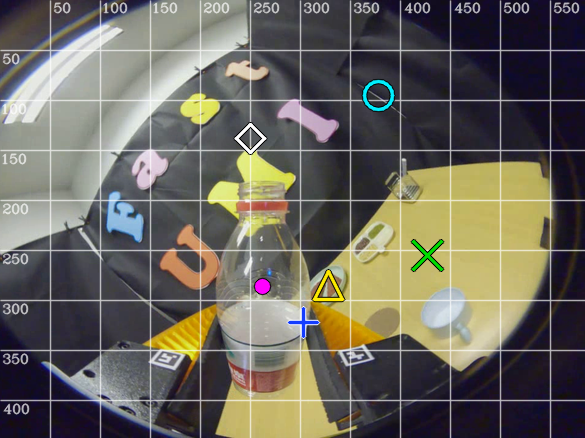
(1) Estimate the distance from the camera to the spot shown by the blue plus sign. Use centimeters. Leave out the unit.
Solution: 10
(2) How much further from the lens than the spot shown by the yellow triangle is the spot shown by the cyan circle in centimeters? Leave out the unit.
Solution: 18
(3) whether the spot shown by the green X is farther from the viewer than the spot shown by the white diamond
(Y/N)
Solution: N
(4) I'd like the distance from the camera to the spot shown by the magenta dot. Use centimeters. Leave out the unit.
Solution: 10
